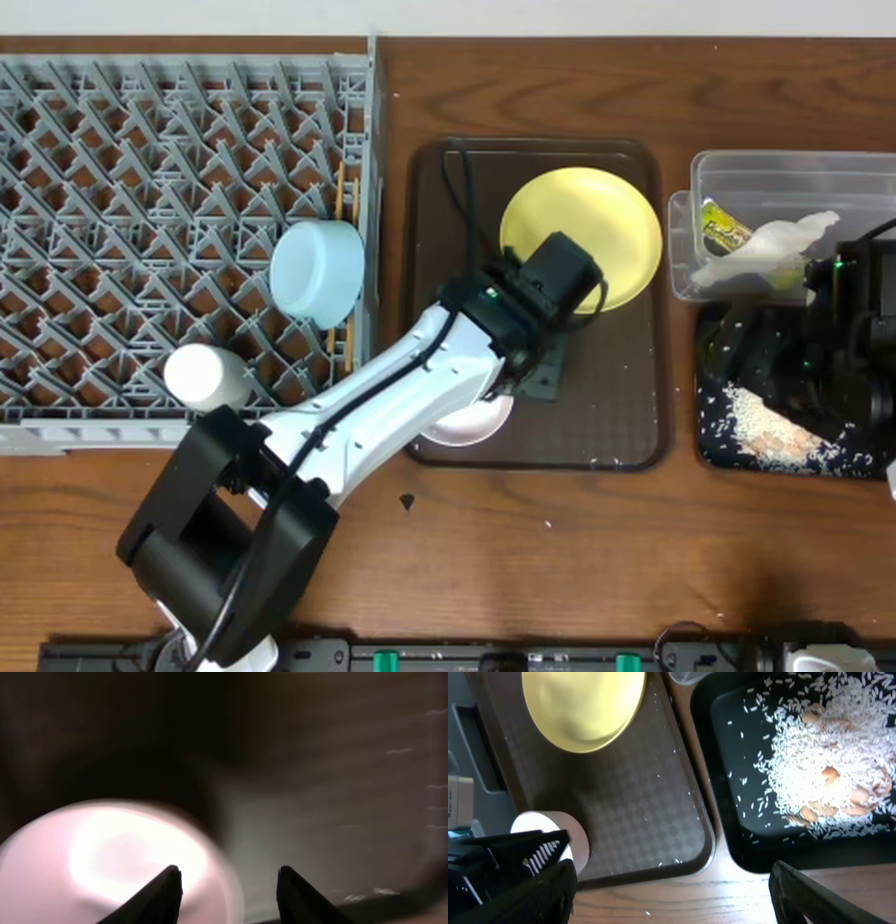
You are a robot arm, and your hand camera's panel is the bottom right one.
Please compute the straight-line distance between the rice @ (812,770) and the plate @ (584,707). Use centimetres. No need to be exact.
I get 27 centimetres.
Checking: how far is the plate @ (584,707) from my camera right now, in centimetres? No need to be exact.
Approximately 29 centimetres.
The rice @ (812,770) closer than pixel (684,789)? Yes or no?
Yes.
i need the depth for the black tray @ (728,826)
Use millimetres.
About 231 millimetres from the camera.
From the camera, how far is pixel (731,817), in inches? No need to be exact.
9 inches.
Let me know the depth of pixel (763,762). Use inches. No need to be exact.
About 9 inches from the camera.
